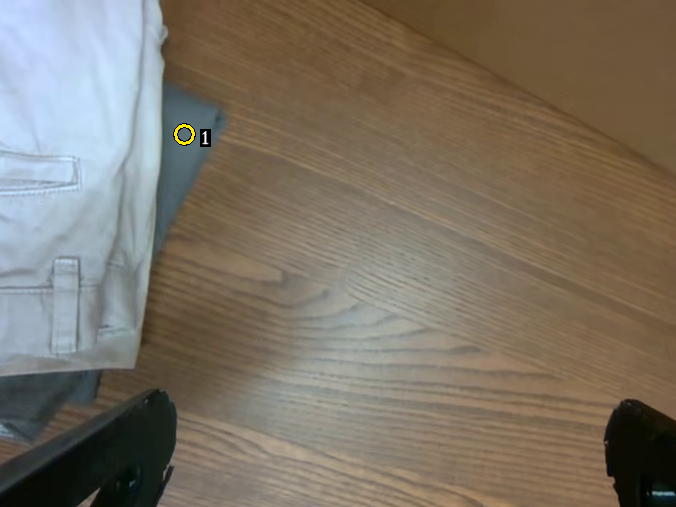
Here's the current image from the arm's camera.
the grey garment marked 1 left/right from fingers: 15.2 centimetres left
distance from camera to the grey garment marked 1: 33.1 centimetres
